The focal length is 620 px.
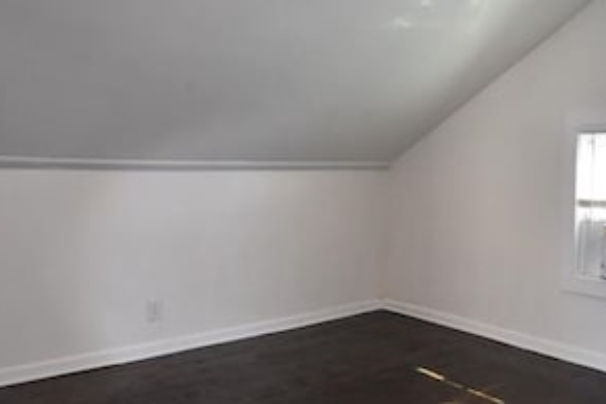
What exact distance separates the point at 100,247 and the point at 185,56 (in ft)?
4.59

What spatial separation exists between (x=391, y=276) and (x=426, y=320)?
540 mm

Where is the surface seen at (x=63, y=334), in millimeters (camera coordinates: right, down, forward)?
(-1329, 756, 3817)

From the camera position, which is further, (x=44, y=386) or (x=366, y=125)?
(x=366, y=125)

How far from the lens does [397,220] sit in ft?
16.7

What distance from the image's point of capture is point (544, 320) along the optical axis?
3.88 meters

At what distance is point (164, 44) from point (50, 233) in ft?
4.63

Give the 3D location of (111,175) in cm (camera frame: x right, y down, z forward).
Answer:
(-111, -17, 394)

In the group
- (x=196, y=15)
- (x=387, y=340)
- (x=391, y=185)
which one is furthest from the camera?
(x=391, y=185)

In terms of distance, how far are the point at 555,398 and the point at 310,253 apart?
2.17 meters

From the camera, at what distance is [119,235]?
156 inches

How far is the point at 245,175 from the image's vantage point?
443 centimetres

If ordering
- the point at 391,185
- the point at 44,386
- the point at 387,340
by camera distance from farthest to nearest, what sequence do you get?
1. the point at 391,185
2. the point at 387,340
3. the point at 44,386

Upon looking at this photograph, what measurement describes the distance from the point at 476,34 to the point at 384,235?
2125 mm

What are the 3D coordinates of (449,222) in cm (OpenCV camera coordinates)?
(113, 16, 459)

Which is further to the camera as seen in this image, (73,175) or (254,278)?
(254,278)

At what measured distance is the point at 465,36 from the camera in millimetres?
3518

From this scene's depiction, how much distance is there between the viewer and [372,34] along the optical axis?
130 inches

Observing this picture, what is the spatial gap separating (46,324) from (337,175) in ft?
7.29

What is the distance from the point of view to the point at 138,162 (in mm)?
3957

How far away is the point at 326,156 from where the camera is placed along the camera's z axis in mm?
4641

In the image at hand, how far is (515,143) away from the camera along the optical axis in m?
4.06
